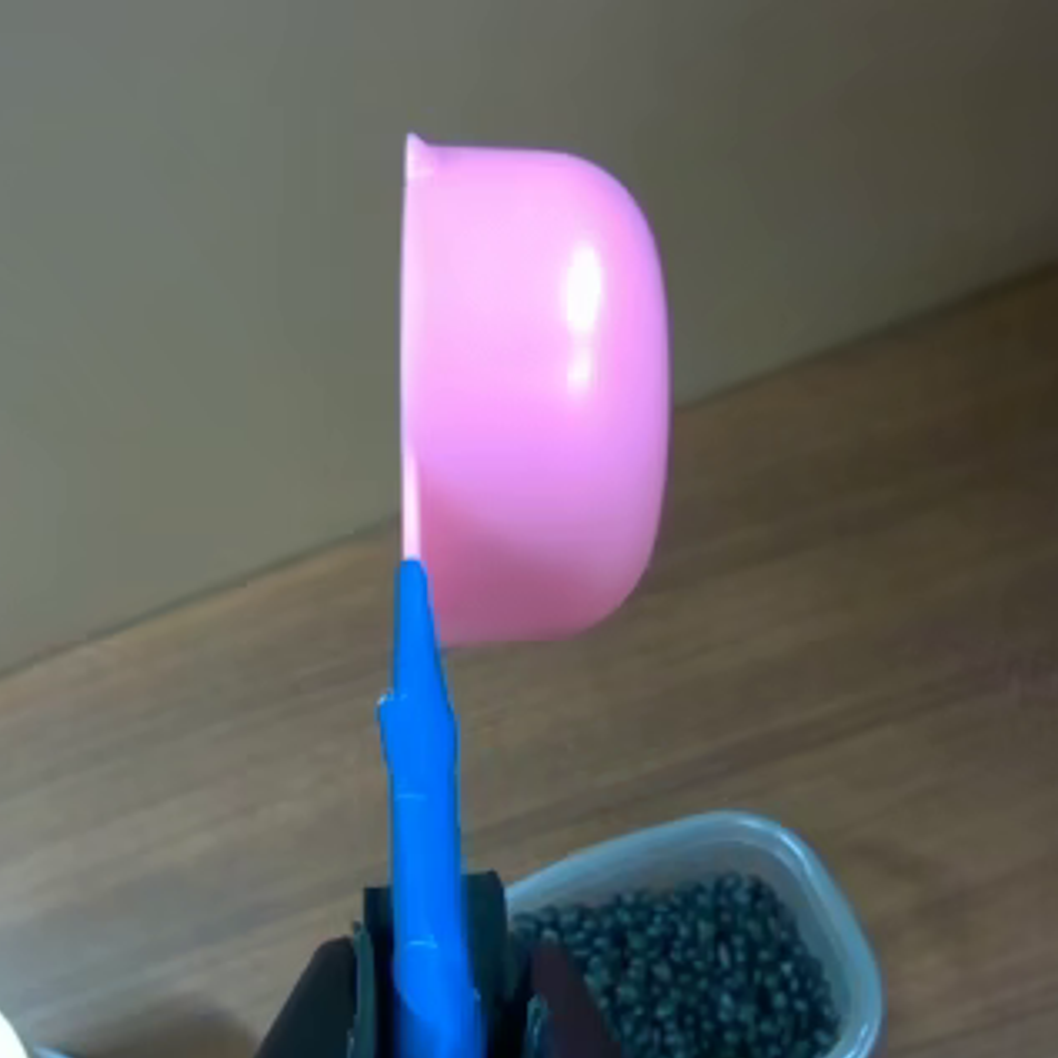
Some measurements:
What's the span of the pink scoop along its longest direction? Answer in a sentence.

The span of the pink scoop along its longest direction is 6.7 centimeters.

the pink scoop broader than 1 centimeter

Yep.

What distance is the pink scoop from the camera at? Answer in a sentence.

The range from the camera to the pink scoop is 13.8 centimeters.

